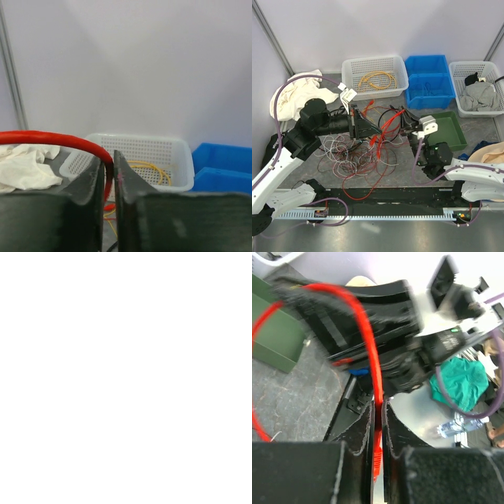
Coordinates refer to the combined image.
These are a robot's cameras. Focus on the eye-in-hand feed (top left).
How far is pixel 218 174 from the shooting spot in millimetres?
510

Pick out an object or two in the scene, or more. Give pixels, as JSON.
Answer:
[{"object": "red cable", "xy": [34, 138]}]

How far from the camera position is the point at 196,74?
609 mm

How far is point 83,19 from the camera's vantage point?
646mm

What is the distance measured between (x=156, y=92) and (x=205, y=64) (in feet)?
0.528

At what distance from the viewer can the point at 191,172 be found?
20.68 inches

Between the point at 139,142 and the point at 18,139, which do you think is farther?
the point at 139,142

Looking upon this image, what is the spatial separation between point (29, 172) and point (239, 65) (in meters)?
0.700

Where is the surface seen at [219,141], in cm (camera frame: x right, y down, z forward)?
(29.1, 4.9, 66.1)

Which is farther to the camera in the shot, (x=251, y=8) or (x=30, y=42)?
(x=30, y=42)

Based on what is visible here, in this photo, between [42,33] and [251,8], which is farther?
[42,33]

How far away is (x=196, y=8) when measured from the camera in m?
0.549

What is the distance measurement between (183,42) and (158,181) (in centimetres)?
41.9

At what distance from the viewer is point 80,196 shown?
7.0 centimetres

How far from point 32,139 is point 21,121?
888 mm

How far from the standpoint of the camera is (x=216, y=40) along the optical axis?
562 millimetres

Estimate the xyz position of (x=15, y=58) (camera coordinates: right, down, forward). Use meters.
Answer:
(-0.435, -0.267, 0.780)

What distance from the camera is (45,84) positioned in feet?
2.567
